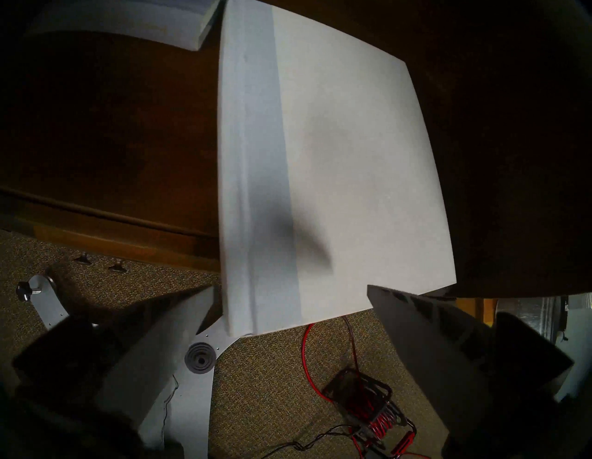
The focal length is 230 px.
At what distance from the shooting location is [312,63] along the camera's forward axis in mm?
160

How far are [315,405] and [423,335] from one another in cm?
111.7

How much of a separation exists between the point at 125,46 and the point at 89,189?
0.347 ft

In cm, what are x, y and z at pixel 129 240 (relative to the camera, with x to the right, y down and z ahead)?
(-9.2, 0.7, 11.8)

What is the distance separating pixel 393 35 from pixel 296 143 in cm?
24.6

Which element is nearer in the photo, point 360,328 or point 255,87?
point 255,87

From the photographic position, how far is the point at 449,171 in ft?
0.815

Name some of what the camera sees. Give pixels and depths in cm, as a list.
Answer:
- white book [336,166]: 15.0 cm
- shelf [105,135]: 11.1 cm

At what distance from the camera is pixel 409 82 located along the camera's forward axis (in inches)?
8.46

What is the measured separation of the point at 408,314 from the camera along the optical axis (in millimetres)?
80

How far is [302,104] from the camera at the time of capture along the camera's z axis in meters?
0.148

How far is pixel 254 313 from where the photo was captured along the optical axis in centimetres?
11.1

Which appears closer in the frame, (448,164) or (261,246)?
(261,246)

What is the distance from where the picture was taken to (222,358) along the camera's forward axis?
0.792 metres

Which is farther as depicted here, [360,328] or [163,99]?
[360,328]

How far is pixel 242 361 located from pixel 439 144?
0.914 m

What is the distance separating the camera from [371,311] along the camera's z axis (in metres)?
1.106

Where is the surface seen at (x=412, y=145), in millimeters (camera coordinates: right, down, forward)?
(108, -74, 192)
